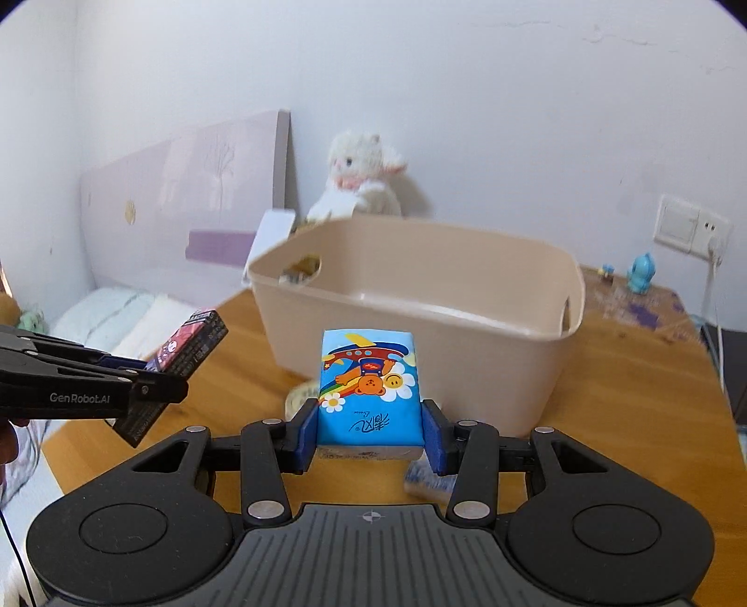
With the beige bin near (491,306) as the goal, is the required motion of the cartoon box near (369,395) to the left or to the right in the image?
Right

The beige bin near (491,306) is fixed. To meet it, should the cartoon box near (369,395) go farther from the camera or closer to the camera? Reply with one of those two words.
Farther

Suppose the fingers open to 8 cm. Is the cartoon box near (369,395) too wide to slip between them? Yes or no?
No

